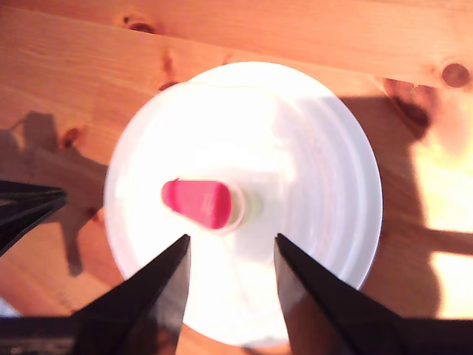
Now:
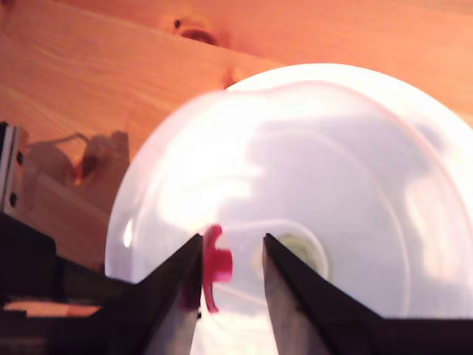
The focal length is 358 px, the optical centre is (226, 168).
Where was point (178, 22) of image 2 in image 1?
[126, 19]
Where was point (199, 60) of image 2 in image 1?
[144, 46]
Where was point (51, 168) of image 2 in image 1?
[44, 142]
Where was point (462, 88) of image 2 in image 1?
[310, 47]
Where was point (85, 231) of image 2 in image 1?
[76, 185]
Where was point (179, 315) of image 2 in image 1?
on the gripper
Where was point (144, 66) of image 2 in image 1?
[105, 55]
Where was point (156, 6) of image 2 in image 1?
[109, 8]
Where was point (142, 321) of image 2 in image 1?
on the gripper
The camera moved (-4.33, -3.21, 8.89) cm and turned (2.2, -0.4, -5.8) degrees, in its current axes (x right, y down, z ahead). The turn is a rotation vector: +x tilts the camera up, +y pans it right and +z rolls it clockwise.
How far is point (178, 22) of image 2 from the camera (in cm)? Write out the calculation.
Same point in image 1: (126, 19)
Lens distortion: small
With the camera's turn undone = (126, 19) rotated by (-2.2, 0.4, 5.8) degrees = (145, 26)
Shift in x = 145 − 178 = -33 px
Pixels from centre = 145 − 226 = -81 px
Depth = (focal length × move right − pixels from centre × move ahead) / shift = (358 × (-4.33) − (-81) × 8.89) / (-33) = (-1550.14 − (-720.09)) / (-33) = -830.05 / (-33) = 25.2 cm
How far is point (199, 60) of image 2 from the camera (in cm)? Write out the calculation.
Same point in image 1: (144, 46)
Lens distortion: small
With the camera's turn undone = (144, 46) rotated by (-2.2, 0.4, 5.8) degrees = (160, 54)
Shift in x = 160 − 199 = -39 px
Pixels from centre = 160 − 226 = -66 px
Depth = (focal length × move right − pixels from centre × move ahead) / shift = (358 × (-4.33) − (-66) × 8.89) / (-39) = (-1550.14 − (-586.74)) / (-39) = -963.4 / (-39) = 24.7 cm
